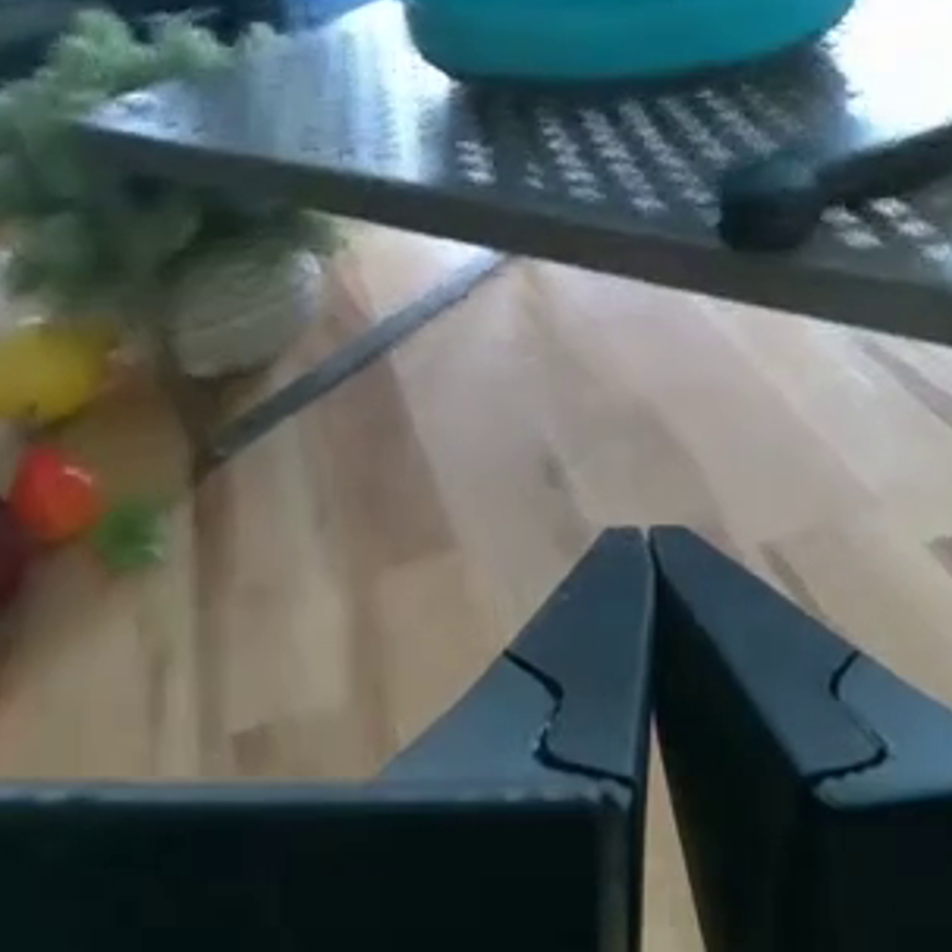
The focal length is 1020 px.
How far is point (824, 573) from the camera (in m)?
0.309
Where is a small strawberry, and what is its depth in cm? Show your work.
Location: (58, 501)
Edge pixels: (20, 465), (85, 529)
Size in pixels = √((85 − 20)² + (529 − 465)²) = 91 px
Real size ≈ 3.2 cm
Depth = focal length × real size ÷ size in pixels = 1020 × 3.2 ÷ 91 = 35.9 cm
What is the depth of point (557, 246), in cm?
22.5
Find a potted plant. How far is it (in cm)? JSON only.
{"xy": [177, 262], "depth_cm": 37.7}
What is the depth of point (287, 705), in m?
0.289
